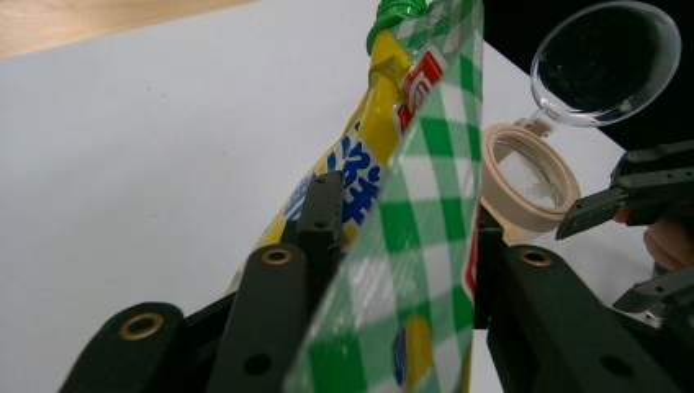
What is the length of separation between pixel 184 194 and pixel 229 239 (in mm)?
45

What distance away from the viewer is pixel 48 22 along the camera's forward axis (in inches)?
11.58

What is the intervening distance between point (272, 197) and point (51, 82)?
175 mm

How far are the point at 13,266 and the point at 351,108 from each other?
0.269 meters

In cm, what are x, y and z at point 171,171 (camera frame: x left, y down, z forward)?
(12.2, -1.8, 24.5)

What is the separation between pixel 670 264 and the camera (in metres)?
0.233

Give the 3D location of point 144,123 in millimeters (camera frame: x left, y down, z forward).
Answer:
(148, -53, 258)

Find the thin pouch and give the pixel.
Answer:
(410, 164)

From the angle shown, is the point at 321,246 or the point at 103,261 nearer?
the point at 321,246

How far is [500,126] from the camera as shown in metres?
0.247

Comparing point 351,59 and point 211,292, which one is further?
point 351,59

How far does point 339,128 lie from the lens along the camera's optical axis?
12.80 inches

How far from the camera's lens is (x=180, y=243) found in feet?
0.727

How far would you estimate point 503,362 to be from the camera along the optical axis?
0.071 metres

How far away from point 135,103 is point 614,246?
47.0 centimetres

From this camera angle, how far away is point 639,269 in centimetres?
36.6

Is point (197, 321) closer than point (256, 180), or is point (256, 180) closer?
point (197, 321)

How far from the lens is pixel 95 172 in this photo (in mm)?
226
